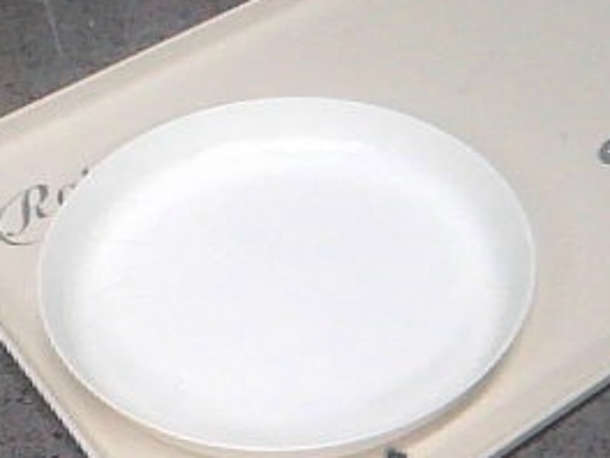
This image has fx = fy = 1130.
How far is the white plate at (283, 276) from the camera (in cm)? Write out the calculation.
Physical size ~ 18.0 cm
Edge pixels: (40, 279), (532, 279)
Apparent size = 532 - 40 = 492 px
Distance from the camera = focal length * physical size / apparent size = 1130 * 18.0 / 492 = 41.3 cm
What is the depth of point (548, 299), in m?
0.418
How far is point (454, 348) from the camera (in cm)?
39.8
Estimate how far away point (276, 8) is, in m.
0.559
